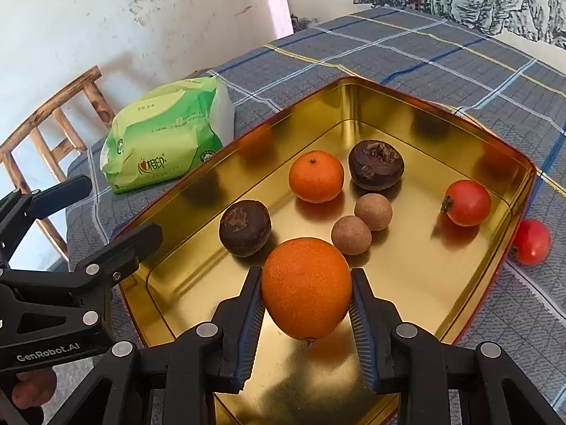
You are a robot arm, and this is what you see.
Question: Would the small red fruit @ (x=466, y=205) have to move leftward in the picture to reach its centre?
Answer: Yes.

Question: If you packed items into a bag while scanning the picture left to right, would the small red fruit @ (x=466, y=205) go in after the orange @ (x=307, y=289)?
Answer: Yes.

